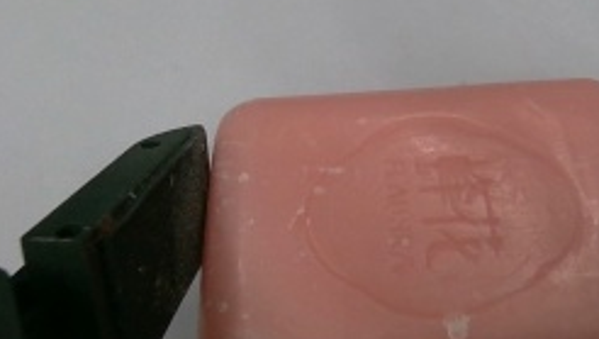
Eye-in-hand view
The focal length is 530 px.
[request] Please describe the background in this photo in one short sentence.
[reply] The background is a plain, light grey surface.
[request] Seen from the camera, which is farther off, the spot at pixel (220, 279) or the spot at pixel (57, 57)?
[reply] It would be the spot at pixel (57, 57).
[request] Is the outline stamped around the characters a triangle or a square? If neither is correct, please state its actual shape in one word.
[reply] Oval
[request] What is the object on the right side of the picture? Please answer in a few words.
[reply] A bar of soap
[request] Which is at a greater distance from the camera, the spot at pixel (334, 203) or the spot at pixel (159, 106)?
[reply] the spot at pixel (159, 106)
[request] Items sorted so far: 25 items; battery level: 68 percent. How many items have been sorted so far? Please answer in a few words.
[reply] 25 items
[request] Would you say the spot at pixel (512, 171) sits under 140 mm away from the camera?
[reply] yes
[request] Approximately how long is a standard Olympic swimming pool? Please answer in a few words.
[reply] About 50 metres
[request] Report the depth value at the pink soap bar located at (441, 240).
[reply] Approximately 71 mm.
